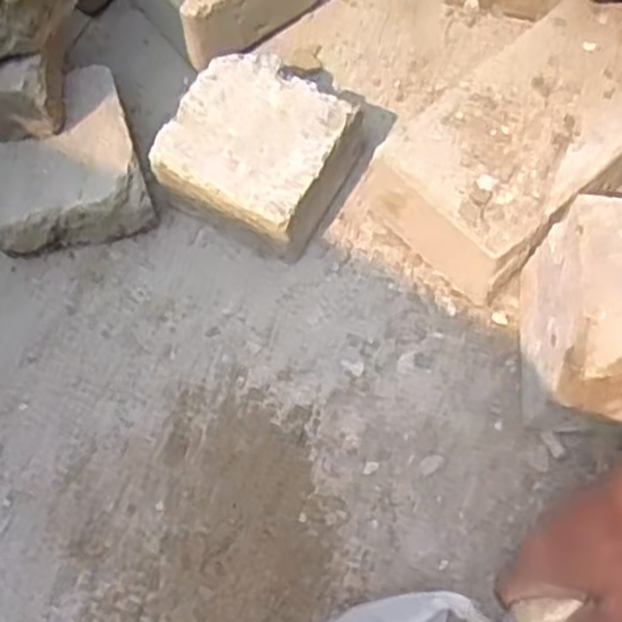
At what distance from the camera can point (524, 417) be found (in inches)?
19.95

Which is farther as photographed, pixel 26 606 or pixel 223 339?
pixel 223 339

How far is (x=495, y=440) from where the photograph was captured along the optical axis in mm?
517

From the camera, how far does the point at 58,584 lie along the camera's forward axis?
0.502m

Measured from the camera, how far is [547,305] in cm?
48.9

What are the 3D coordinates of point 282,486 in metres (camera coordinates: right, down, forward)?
(-0.017, 0.107, 0.518)

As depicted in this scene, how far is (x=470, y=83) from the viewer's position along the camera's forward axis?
54.0 cm

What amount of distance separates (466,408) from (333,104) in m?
0.208

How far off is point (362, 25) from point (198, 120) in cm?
17.6

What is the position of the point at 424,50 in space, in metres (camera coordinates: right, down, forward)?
(0.084, -0.192, 0.631)

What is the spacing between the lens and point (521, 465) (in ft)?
1.681

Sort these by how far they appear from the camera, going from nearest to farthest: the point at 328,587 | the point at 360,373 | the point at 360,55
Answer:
the point at 328,587
the point at 360,373
the point at 360,55

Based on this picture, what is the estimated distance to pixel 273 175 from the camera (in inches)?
20.77

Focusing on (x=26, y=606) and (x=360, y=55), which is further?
(x=360, y=55)

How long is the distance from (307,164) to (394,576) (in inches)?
9.93

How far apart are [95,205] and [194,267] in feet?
0.270

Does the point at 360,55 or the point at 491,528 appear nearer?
the point at 491,528

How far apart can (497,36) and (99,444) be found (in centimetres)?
41.0

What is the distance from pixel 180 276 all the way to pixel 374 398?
0.513 feet

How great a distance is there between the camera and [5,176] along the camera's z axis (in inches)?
20.95

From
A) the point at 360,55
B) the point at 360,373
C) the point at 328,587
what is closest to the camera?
the point at 328,587

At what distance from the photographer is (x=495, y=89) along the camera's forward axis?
538mm

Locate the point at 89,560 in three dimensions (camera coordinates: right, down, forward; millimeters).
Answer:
(-132, 149, 506)
